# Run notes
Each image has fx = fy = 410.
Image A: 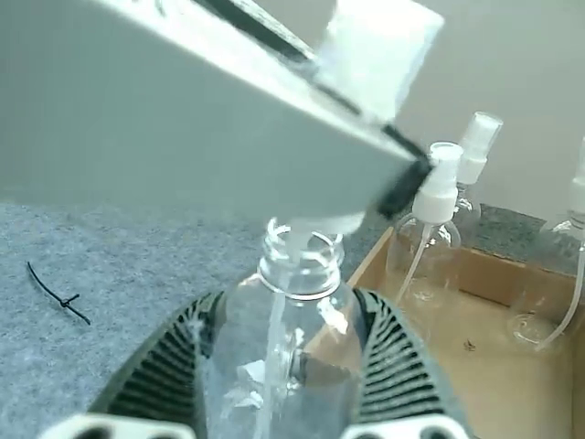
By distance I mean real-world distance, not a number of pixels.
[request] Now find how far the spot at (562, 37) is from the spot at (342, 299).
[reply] It's about 37.0 centimeters.
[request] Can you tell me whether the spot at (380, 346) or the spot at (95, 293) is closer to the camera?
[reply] The spot at (380, 346), I think.
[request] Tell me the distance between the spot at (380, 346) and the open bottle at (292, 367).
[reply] About 2.3 centimeters apart.
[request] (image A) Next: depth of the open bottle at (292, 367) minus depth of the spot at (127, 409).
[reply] Just about 2.6 centimeters.
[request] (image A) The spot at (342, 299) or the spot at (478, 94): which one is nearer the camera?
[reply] The spot at (342, 299), I think.
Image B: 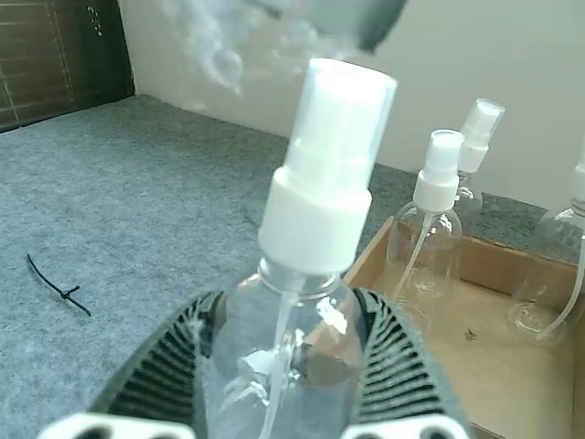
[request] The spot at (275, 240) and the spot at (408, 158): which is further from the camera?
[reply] The farther one is the spot at (408, 158).
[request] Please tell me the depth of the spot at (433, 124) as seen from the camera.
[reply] Maybe 44.7 centimeters.
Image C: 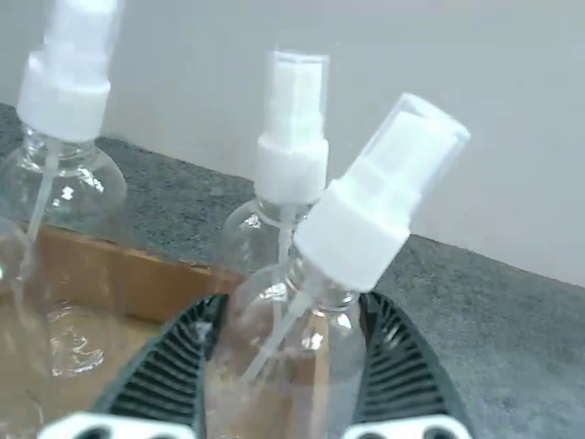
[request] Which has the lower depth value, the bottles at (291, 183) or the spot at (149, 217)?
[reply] That would be the bottles at (291, 183).
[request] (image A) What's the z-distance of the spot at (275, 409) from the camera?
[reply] Approximately 10.7 centimeters.
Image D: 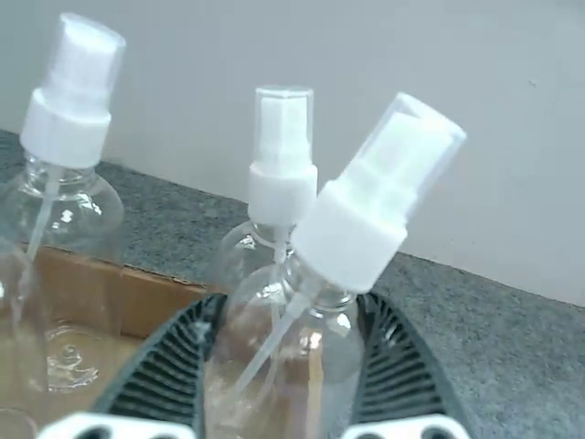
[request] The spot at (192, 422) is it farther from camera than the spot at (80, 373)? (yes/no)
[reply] No
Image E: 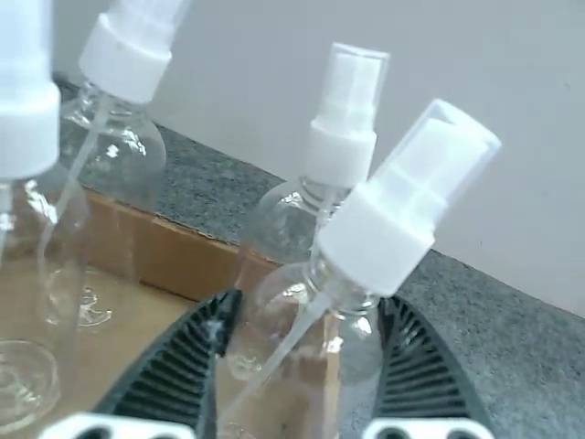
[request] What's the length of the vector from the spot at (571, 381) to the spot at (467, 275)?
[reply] roughly 10.1 centimeters
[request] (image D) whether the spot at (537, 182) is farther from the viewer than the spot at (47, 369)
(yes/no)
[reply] Yes
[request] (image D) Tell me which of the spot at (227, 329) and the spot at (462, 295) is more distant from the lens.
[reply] Looks like the spot at (462, 295).
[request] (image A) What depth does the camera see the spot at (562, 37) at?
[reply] It's about 35.2 centimeters away.
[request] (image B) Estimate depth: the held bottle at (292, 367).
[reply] 10.3 centimeters from the camera.
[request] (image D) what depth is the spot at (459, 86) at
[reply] The camera is 28.7 centimeters from the spot at (459, 86).
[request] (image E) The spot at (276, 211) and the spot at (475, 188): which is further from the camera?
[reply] Looks like the spot at (475, 188).
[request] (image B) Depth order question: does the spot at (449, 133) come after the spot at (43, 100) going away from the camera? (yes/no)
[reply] No
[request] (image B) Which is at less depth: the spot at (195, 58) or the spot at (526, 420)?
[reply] The nearer one is the spot at (526, 420).
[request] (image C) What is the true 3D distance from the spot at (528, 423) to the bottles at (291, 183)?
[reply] approx 19.6 centimeters
